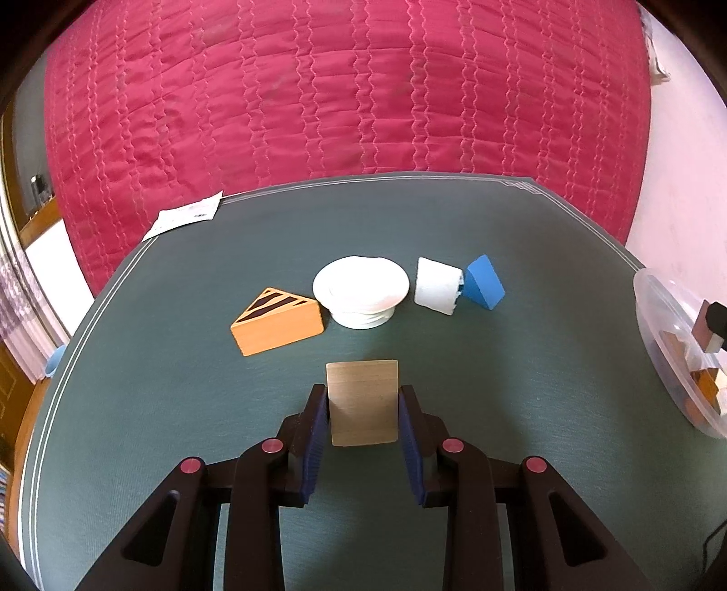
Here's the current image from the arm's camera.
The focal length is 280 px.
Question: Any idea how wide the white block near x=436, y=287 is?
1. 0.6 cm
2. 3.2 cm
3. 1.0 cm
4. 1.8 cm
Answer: 2

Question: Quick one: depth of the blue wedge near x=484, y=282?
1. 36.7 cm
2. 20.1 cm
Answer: 2

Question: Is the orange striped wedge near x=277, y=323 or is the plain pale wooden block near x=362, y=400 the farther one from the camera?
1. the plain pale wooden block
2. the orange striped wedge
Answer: 2

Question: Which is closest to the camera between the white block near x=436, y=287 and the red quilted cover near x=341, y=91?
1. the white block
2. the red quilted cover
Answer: 1

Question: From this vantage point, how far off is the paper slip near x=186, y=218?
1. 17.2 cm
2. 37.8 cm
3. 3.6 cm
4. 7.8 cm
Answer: 2

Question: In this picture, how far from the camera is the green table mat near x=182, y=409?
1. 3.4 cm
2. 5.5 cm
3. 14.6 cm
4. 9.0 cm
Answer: 3

